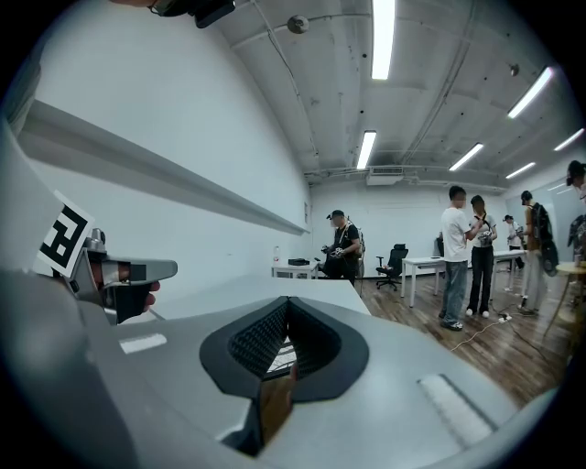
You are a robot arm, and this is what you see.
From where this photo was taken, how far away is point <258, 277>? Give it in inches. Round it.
Around 50 in.
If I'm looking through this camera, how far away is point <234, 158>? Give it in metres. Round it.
It's about 1.03 m away.
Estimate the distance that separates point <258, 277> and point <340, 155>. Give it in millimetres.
It comes to 3280 mm.
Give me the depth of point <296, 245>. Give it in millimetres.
Roughly 3047 mm from the viewpoint.
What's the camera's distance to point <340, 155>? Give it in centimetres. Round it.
Its depth is about 301 cm.
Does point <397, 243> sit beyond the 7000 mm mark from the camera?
no
